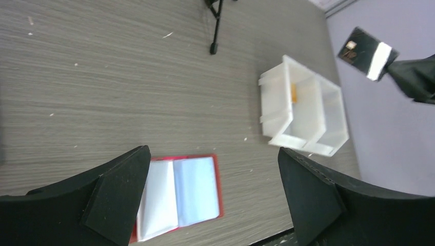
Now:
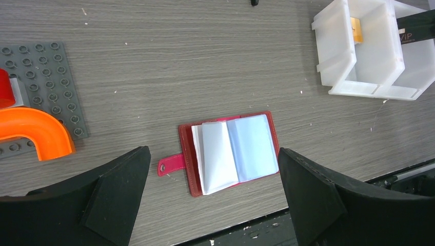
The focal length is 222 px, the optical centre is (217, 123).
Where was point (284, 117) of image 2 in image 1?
[229, 161]
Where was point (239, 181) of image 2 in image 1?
[179, 225]
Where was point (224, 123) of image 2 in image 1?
[170, 162]
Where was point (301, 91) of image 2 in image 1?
[245, 138]
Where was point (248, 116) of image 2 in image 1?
[195, 157]
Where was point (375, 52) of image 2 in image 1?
[306, 112]
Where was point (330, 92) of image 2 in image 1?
[269, 142]
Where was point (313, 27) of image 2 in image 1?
[259, 83]
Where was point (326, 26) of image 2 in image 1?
[270, 85]
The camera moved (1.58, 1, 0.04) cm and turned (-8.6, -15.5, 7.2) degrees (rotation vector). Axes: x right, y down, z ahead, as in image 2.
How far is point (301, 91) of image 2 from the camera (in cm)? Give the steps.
Match in image 1: (245, 138)
Lens distortion: small
Without the rotation = (245, 138) rotated by (8.6, 15.5, -7.2) degrees = (310, 96)
Disparity in x = 310 - 301 = 9 px, too small to triangulate
Estimated depth: about 41.0 cm
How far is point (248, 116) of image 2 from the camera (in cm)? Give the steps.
Match in image 1: (195, 157)
Lens distortion: small
Without the rotation = (195, 157) rotated by (8.6, 15.5, -7.2) degrees = (258, 122)
Disparity in x = 258 - 248 = 10 px
Pixels from centre = 258 - 217 = 41 px
Depth = (focal length * move right - pixels from centre * move ahead) / disparity = (222 * 1.58 - 41 * 0.04) / 10 = (350.76 - 1.64) / 10 = 349.12 / 10 = 34.9 cm
